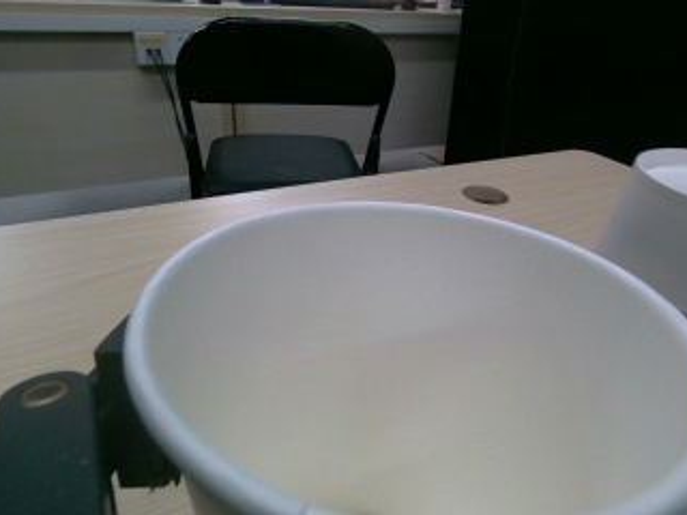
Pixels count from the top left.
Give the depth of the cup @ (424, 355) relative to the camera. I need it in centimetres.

10.8cm

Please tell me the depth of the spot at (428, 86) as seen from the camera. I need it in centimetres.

170.5cm

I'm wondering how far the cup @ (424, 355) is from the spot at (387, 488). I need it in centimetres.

3.2cm

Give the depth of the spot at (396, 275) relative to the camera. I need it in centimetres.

10.8cm

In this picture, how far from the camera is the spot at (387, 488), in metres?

0.107m

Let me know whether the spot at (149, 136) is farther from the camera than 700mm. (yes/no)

yes

